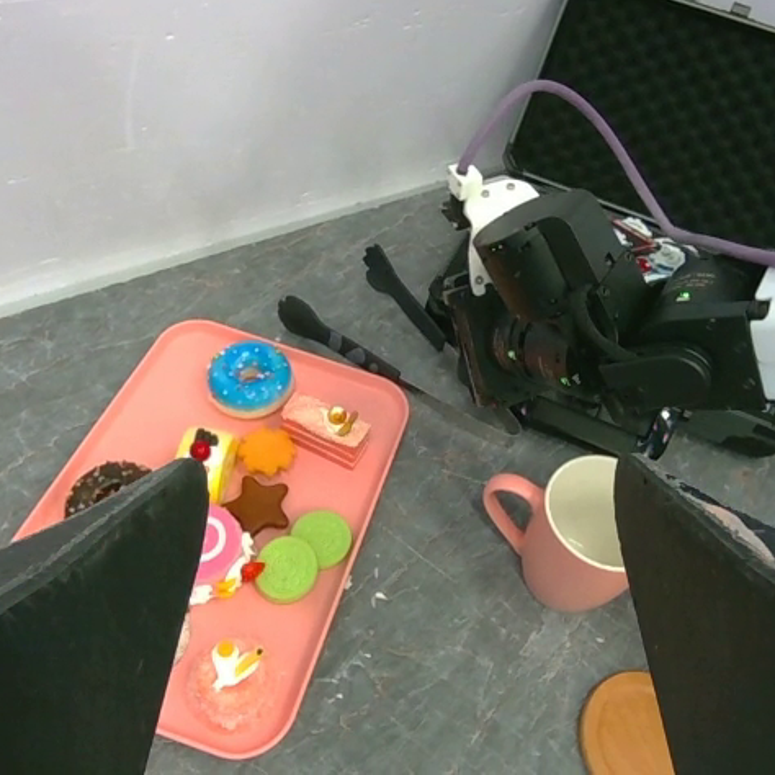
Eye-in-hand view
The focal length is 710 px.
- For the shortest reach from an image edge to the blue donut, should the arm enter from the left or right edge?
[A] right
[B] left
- [B]
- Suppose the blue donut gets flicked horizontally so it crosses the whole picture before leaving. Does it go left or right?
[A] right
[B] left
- [A]
